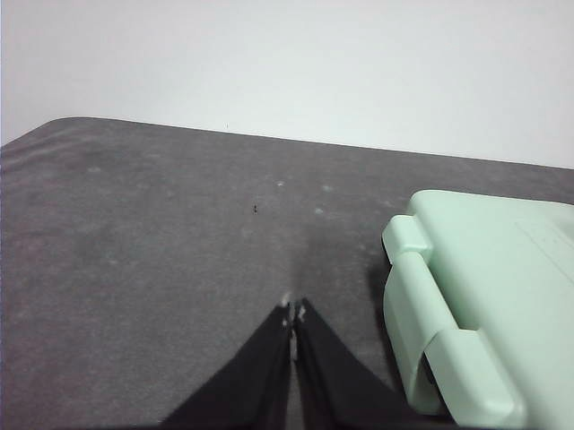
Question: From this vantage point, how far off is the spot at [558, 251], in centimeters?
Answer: 27.9 centimeters

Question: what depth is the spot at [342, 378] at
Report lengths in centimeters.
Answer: 7.7 centimeters

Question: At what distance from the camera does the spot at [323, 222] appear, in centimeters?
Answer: 46.2 centimeters

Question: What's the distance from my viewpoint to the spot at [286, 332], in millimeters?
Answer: 98 millimeters

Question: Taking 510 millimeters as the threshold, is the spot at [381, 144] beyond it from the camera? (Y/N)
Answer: Y

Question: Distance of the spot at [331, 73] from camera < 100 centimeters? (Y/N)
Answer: Y

